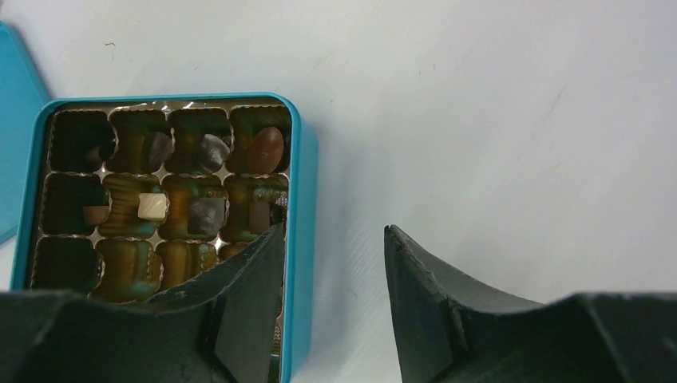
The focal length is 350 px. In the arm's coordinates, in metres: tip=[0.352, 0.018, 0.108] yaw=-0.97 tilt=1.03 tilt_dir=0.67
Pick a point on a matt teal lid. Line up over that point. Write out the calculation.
Matt teal lid: pixel (24, 96)
Going straight down, the gripper lands at: (351, 235)
Offset right in the picture ≈ -0.285 m
Offset up in the picture ≈ 0.122 m
Picture right, in the arm's axes = (cos(yaw), sin(yaw)) = (cos(-0.97), sin(-0.97)) = (0.565, -0.825)
Picture up, in the arm's axes = (-sin(yaw), cos(yaw)) = (0.825, 0.565)
Move = offset right * picture right + offset up * picture up = -0.285 * (0.565, -0.825) + 0.122 * (0.825, 0.565) = (-0.060, 0.304) m
Goal = tip + move = (0.352, 0.018) + (-0.060, 0.304) = (0.292, 0.322) m
Length of the move = sqrt((-0.060)^2 + 0.304^2) = 0.310 m
Lined up to begin with (within 0.02 m)? 0.310 >= 0.02, so no
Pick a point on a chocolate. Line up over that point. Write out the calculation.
Chocolate: pixel (267, 148)
Going straight down, the gripper lands at: (351, 235)
Offset right in the picture ≈ -0.053 m
Offset up in the picture ≈ 0.057 m
Picture right, in the arm's axes = (cos(yaw), sin(yaw)) = (cos(-0.97), sin(-0.97)) = (0.565, -0.825)
Picture up, in the arm's axes = (-sin(yaw), cos(yaw)) = (0.825, 0.565)
Move = offset right * picture right + offset up * picture up = -0.053 * (0.565, -0.825) + 0.057 * (0.825, 0.565) = (0.017, 0.076) m
Goal = tip + move = (0.352, 0.018) + (0.017, 0.076) = (0.369, 0.094) m
Length of the move = sqrt(0.017^2 + 0.076^2) = 0.078 m
Lined up to begin with (within 0.02 m)? 0.078 >= 0.02, so no
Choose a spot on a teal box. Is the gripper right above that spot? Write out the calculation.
Teal box: pixel (36, 133)
Going straight down, the gripper lands at: (351, 235)
Offset right in the picture ≈ -0.205 m
Offset up in the picture ≈ 0.067 m
Picture right, in the arm's axes = (cos(yaw), sin(yaw)) = (cos(-0.97), sin(-0.97)) = (0.565, -0.825)
Picture up, in the arm's axes = (-sin(yaw), cos(yaw)) = (0.825, 0.565)
Move = offset right * picture right + offset up * picture up = -0.205 * (0.565, -0.825) + 0.067 * (0.825, 0.565) = (-0.061, 0.207) m
Goal = tip + move = (0.352, 0.018) + (-0.061, 0.207) = (0.291, 0.225) m
Length of the move = sqrt((-0.061)^2 + 0.207^2) = 0.216 m
Lined up (within 0.02 m)? 0.216 >= 0.02, so no
